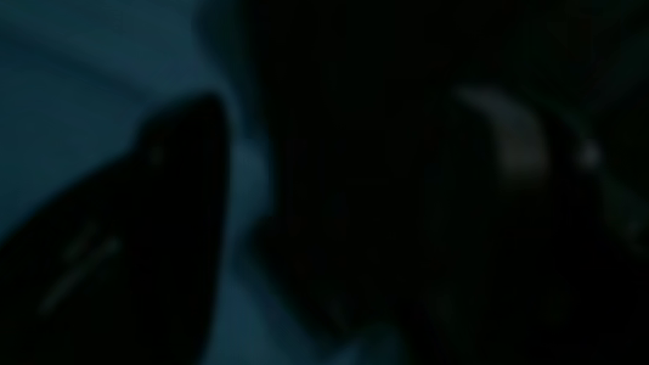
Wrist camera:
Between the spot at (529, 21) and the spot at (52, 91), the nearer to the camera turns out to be the spot at (52, 91).
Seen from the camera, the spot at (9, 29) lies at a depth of 23.0 cm.
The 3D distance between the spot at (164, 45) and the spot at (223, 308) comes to 9.9 cm.
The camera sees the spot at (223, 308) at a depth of 25.2 cm.
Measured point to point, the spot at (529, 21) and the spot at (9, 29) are 20.4 cm apart.
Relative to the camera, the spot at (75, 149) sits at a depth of 23.7 cm.
